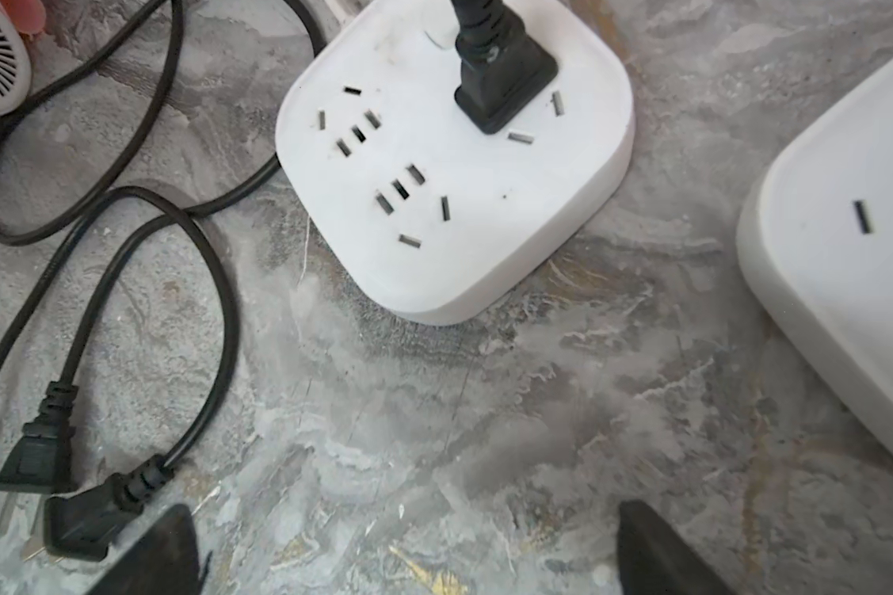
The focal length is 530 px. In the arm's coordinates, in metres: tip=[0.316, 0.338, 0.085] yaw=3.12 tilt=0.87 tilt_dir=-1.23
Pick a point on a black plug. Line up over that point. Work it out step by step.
Black plug: pixel (508, 65)
Spot straight below the gripper: (505, 493)
Error right in the image ≈ 0.018 m
Error up in the image ≈ 0.101 m
Image right, in the arm's axes = (cos(yaw), sin(yaw)) = (cos(3.12), sin(3.12)) = (-1.000, 0.022)
Image up, in the arm's axes = (-sin(yaw), cos(yaw)) = (-0.022, -1.000)
Move = error right * image right + error up * image up = 0.018 * (-1.000, 0.022) + 0.101 * (-0.022, -1.000) = (-0.020, -0.101) m
New position = tip + move = (0.316, 0.338) + (-0.020, -0.101) = (0.296, 0.237) m
Length of the move = sqrt((-0.020)^2 + (-0.101)^2) = 0.103 m
Lined up to begin with (within 0.02 m)? 0.103 >= 0.02, so no
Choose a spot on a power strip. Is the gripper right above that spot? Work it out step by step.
Power strip: pixel (439, 207)
Spot straight below the gripper: (505, 493)
Error right in the image ≈ -0.009 m
Error up in the image ≈ 0.074 m
Image right, in the arm's axes = (cos(yaw), sin(yaw)) = (cos(3.12), sin(3.12)) = (-1.000, 0.022)
Image up, in the arm's axes = (-sin(yaw), cos(yaw)) = (-0.022, -1.000)
Move = error right * image right + error up * image up = -0.009 * (-1.000, 0.022) + 0.074 * (-0.022, -1.000) = (0.007, -0.074) m
New position = tip + move = (0.316, 0.338) + (0.007, -0.074) = (0.323, 0.264) m
Length of the move = sqrt(0.007^2 + (-0.074)^2) = 0.074 m
Lined up (within 0.02 m)? 0.074 >= 0.02, so no
